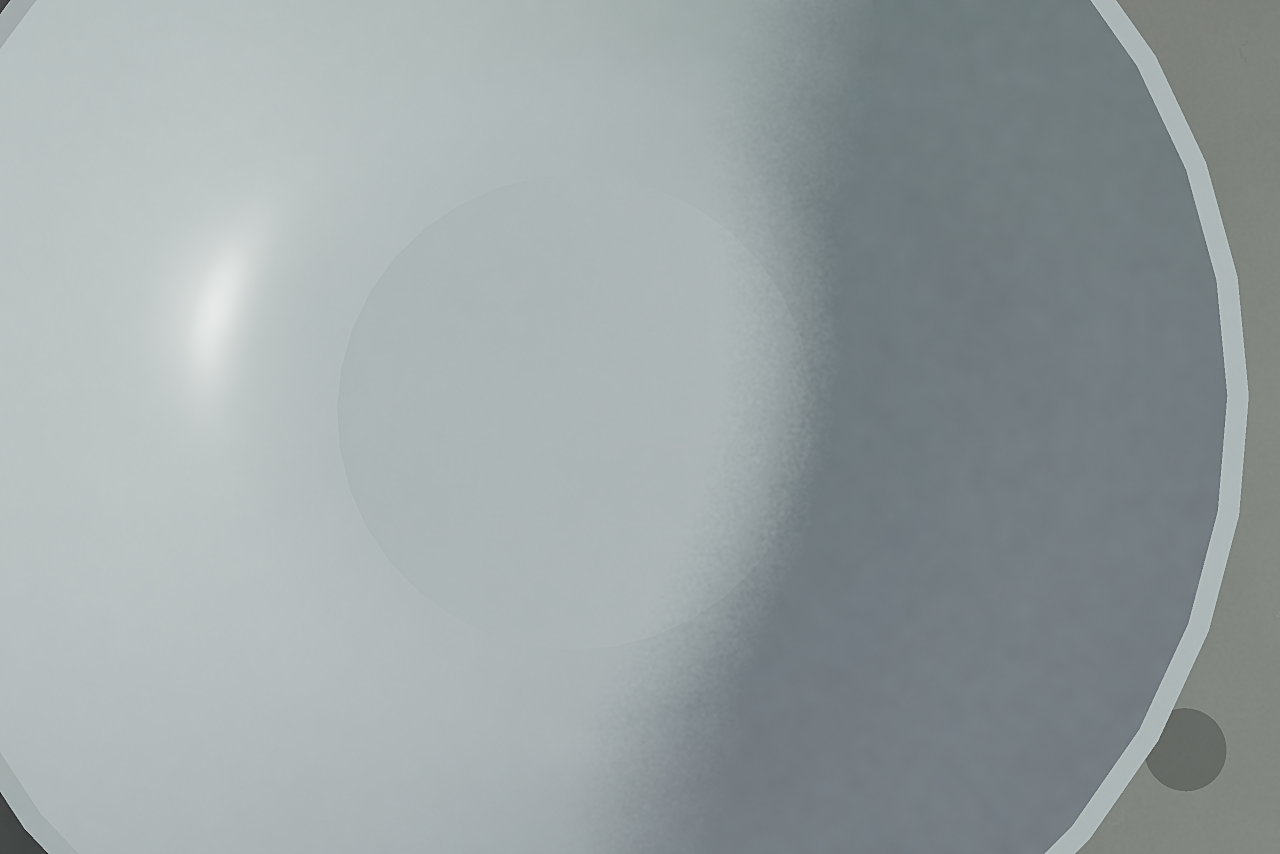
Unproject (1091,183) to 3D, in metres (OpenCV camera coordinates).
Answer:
(0.068, -0.037, 0.279)

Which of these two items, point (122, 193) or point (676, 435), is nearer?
point (122, 193)

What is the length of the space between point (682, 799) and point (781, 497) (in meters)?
0.05

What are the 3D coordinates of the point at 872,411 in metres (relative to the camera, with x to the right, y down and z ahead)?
(0.039, -0.003, 0.308)

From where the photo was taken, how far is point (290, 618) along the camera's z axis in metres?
0.30

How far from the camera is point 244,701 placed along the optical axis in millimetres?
293

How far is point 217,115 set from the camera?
29.5 centimetres

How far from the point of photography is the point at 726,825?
11.47 inches

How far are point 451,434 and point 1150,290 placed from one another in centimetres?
11.5

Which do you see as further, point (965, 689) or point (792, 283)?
point (792, 283)

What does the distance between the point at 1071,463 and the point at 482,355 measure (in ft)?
0.32

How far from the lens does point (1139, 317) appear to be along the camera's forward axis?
27.6 centimetres

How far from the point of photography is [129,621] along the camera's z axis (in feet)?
0.94

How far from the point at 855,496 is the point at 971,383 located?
0.03 metres

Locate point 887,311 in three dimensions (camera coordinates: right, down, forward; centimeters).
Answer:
(4.1, -1.9, 30.8)

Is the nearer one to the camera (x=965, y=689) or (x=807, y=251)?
(x=965, y=689)

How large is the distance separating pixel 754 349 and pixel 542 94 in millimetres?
56

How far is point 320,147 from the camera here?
0.30m

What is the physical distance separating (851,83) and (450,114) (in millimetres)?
67

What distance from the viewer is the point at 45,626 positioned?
0.904ft

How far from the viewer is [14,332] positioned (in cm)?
27.9
